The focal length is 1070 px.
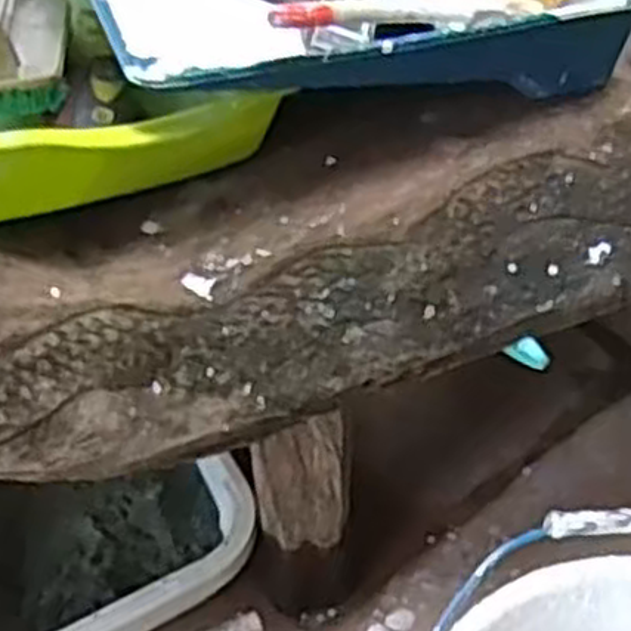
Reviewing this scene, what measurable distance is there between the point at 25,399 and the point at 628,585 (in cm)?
38.2

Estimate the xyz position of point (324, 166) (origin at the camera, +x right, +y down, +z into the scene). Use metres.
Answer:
(0.006, -0.099, 0.710)

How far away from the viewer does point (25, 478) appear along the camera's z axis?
2.021ft

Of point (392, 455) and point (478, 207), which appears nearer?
point (478, 207)

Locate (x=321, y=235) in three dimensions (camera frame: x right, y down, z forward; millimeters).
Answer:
(4, -49, 666)

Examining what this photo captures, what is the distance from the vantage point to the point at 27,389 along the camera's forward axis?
609 millimetres

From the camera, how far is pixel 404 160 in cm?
70.8

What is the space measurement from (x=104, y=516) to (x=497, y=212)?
423 millimetres

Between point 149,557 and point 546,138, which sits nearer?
point 546,138

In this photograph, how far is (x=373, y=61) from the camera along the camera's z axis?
0.627 m

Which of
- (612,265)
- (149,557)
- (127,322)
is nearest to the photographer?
(127,322)

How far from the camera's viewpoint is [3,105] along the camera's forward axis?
0.657m

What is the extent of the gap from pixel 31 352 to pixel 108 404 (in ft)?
0.168

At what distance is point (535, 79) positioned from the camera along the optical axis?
707 mm

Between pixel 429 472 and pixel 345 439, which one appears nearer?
pixel 345 439

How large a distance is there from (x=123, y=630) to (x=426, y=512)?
27.0 cm

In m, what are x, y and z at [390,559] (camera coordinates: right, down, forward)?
(0.063, 0.202, 0.882)

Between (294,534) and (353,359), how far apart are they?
0.639ft

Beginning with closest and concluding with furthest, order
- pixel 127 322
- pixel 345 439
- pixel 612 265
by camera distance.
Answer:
1. pixel 127 322
2. pixel 612 265
3. pixel 345 439

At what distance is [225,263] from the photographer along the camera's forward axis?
65.1 cm

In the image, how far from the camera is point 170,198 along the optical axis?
69.5 centimetres

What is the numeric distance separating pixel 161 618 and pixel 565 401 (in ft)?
1.322

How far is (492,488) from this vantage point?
922 mm
